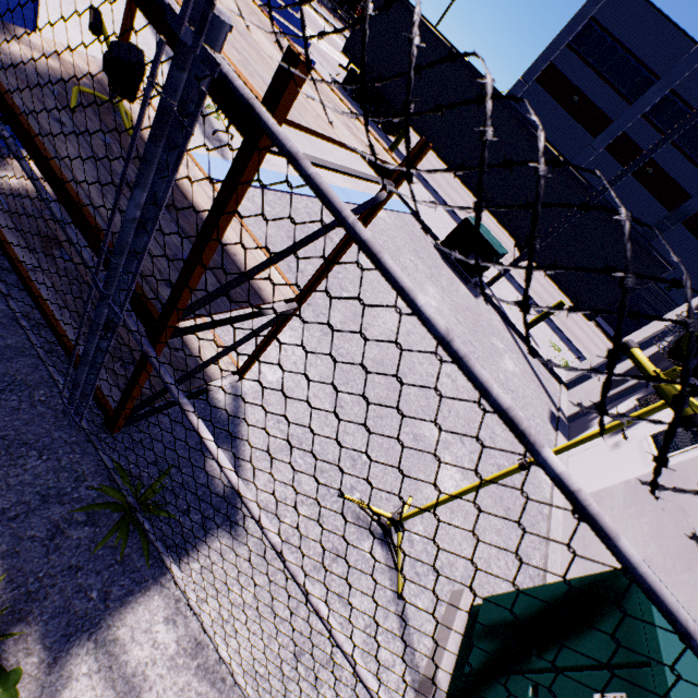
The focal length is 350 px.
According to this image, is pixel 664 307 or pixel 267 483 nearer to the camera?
pixel 267 483

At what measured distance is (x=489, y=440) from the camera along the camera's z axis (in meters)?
5.20

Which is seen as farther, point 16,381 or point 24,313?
point 24,313

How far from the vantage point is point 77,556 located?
1785 mm

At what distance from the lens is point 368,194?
28.5ft

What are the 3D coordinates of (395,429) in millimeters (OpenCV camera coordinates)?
(529, 915, 3984)

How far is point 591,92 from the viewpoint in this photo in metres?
26.9

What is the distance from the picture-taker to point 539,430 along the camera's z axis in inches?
262

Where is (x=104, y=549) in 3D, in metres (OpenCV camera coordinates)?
(-1.31, 1.07, 1.86)

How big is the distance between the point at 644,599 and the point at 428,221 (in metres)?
10.1

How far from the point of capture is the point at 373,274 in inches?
242

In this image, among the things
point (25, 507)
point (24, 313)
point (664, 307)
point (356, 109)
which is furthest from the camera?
point (664, 307)

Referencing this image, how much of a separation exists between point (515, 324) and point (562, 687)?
9.00m

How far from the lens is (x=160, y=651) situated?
5.80 feet

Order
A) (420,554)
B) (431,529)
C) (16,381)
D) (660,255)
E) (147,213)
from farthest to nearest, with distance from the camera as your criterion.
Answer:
(660,255) > (431,529) > (420,554) > (16,381) > (147,213)

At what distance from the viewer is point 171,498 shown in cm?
220

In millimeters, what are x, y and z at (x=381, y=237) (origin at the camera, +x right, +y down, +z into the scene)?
(696, -2420, 7555)

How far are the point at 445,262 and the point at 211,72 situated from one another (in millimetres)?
9396

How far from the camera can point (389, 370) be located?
4.64 metres

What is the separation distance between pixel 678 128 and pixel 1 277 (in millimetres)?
11670

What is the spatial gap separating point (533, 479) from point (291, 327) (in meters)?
4.37

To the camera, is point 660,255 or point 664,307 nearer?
point 660,255

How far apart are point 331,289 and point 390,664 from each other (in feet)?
13.0
